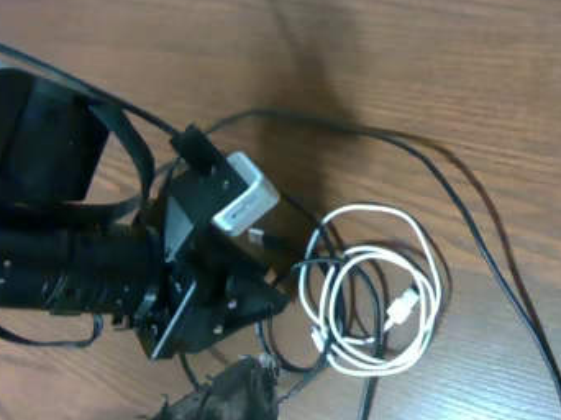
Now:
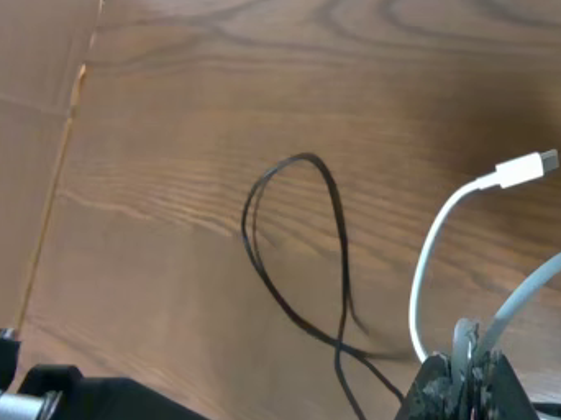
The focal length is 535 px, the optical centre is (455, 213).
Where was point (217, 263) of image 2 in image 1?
hidden
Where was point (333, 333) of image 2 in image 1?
hidden
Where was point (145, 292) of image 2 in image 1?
hidden
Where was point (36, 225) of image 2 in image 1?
out of view
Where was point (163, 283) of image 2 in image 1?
hidden
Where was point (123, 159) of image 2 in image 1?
out of view
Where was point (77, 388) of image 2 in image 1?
moved
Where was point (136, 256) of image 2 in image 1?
hidden
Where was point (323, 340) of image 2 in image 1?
hidden
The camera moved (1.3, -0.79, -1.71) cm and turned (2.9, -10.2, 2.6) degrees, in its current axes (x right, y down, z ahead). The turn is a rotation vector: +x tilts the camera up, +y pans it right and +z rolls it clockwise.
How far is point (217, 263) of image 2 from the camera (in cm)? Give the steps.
Match in image 1: hidden, so can't triangulate
Depth ≈ 58.9 cm
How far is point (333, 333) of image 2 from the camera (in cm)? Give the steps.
Match in image 1: hidden, so can't triangulate
Depth ≈ 48.7 cm
